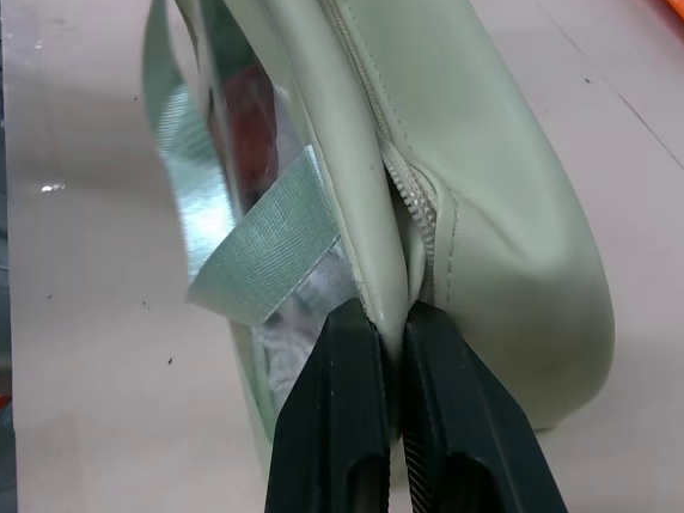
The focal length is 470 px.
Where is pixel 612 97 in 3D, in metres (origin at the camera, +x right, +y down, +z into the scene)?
(0.179, -0.105, 0.313)

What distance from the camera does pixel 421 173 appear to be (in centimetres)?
9.2

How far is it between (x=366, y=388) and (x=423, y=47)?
7.8 centimetres

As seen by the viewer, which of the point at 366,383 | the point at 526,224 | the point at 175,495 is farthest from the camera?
the point at 175,495

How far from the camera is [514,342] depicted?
0.314ft

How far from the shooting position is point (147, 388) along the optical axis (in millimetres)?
215

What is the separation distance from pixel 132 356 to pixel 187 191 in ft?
0.28

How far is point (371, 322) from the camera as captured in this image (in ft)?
0.27

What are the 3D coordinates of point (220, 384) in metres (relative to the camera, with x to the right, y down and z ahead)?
(-0.056, 0.059, 0.216)

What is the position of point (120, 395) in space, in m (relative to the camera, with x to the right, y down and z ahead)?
(-0.102, 0.064, 0.213)

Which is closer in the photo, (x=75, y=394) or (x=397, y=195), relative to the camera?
(x=397, y=195)

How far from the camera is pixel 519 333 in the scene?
94mm

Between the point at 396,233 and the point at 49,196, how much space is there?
254 millimetres

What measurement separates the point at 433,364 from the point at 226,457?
0.530ft

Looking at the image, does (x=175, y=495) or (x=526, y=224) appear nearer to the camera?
(x=526, y=224)

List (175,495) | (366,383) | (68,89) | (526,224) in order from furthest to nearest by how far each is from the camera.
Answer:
1. (68,89)
2. (175,495)
3. (526,224)
4. (366,383)

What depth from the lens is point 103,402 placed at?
21.1 cm

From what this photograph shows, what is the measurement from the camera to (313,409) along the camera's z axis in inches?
2.60

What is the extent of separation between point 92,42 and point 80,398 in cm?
25.8

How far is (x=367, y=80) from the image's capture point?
4.02 inches

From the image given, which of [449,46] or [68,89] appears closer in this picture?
[449,46]

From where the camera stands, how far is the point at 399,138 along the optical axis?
97mm

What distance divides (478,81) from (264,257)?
65mm
